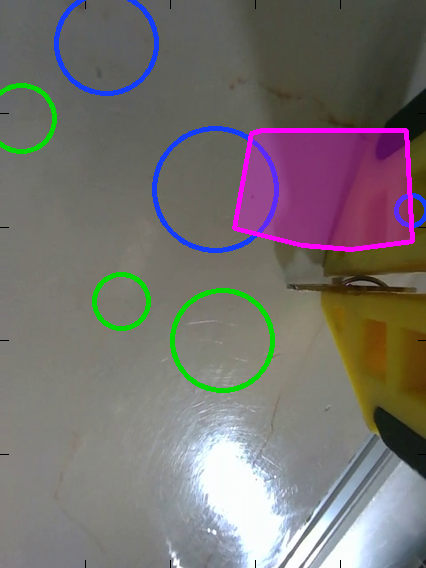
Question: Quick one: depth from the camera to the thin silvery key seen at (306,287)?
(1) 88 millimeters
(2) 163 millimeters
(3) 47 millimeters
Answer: 1

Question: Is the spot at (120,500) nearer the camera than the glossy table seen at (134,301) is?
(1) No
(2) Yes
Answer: 1

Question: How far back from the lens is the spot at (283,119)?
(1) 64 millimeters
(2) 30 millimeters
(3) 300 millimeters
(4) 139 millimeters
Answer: 1

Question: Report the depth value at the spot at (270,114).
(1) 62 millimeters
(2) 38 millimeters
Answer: 1

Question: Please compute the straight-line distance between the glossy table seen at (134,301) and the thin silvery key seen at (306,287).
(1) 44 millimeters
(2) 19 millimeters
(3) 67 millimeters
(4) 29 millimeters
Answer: 1

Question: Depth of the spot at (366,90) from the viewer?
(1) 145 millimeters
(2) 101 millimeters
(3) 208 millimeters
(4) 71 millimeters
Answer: 4

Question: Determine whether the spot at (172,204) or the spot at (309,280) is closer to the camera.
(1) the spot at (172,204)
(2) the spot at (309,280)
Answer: 1

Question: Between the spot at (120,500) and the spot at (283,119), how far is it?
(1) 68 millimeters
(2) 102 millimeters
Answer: 2

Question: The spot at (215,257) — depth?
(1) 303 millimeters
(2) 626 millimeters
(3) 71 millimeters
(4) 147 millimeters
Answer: 3

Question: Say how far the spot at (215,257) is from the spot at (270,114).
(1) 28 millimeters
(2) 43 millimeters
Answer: 1

